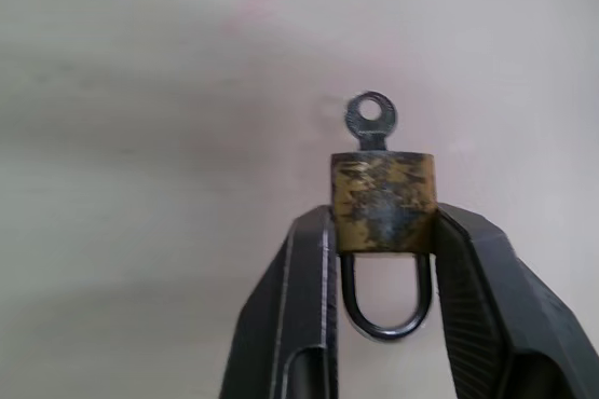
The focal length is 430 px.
Could you tell me the width of the brass padlock at (383, 190)? (Unit: centimetres)
2.2cm
Quick question, how long is the brass padlock at (383, 190)?
A) 9.8cm
B) 6.0cm
B)
Give the depth of the brass padlock at (383, 190) relative to the camera.
A) 28.9cm
B) 16.5cm
C) 9.4cm
C)
